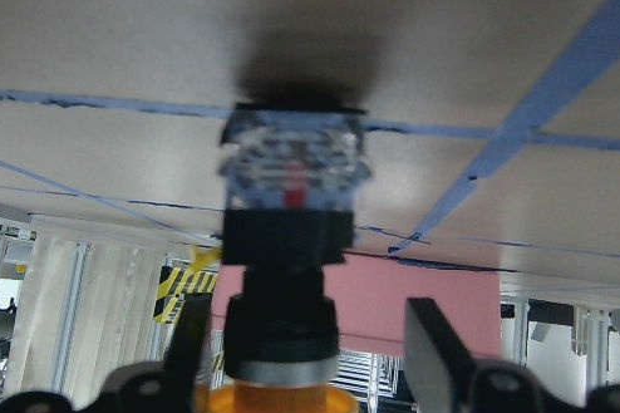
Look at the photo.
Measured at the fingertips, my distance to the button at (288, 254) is 1.0 in.
